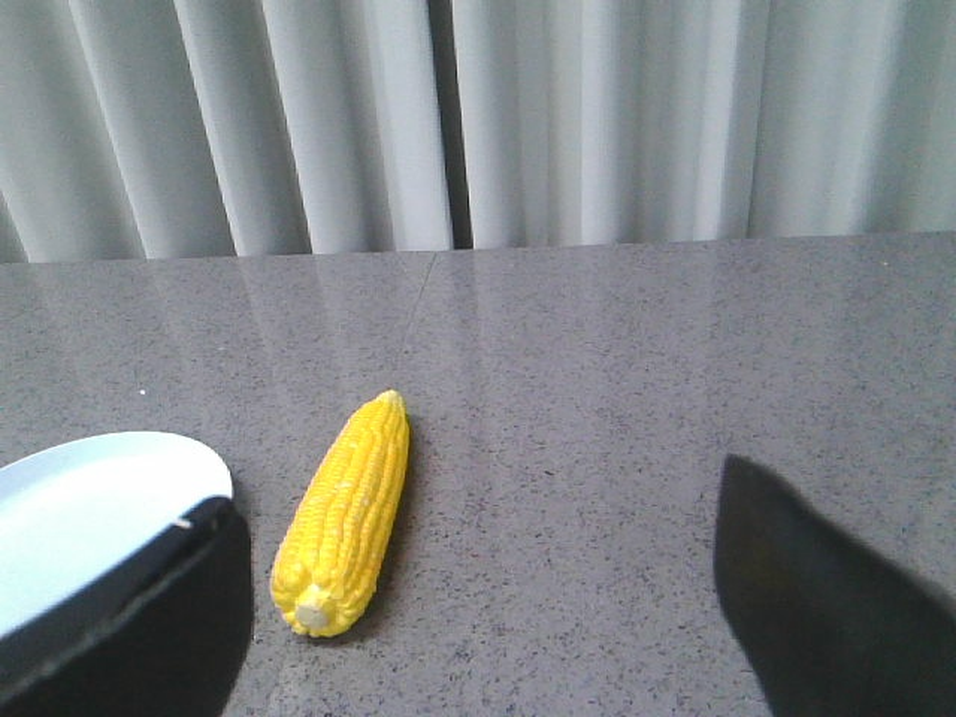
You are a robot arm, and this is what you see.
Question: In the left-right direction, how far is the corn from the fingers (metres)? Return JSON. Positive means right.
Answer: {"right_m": -0.071}

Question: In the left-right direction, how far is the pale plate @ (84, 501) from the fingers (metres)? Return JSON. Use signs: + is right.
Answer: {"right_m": -0.246}

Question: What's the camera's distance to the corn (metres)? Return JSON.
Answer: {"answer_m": 0.345}

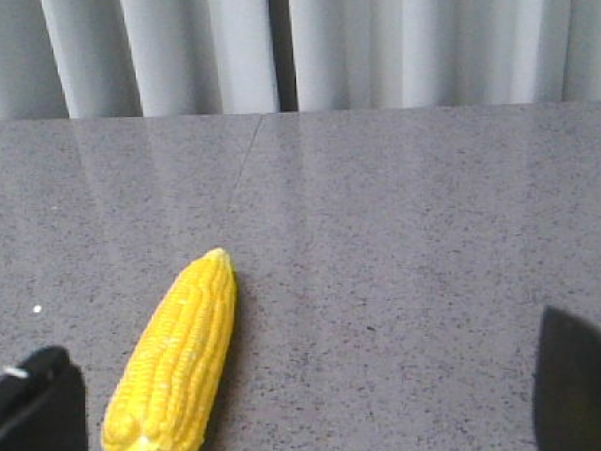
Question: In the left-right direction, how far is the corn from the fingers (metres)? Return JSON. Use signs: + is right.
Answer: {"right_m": -0.072}

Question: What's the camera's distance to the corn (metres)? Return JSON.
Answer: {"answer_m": 0.342}

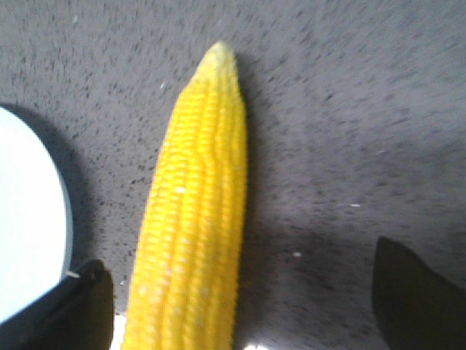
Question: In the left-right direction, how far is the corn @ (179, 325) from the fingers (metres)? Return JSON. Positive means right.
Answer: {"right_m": -0.027}

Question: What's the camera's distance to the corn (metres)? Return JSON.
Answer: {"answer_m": 0.171}

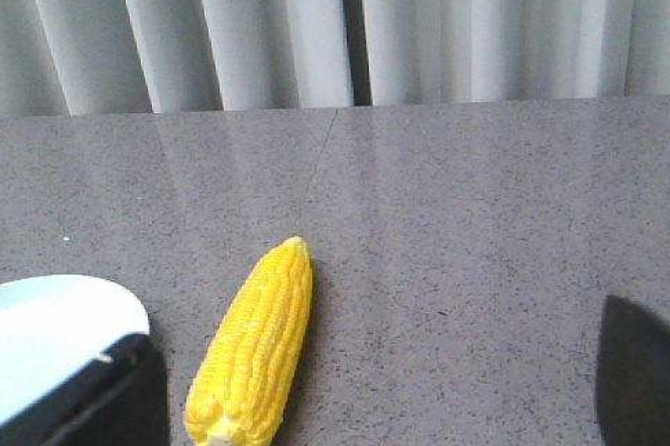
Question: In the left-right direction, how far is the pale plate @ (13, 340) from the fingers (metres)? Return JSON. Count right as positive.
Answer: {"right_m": -0.245}

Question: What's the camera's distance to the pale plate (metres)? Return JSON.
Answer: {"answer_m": 0.458}

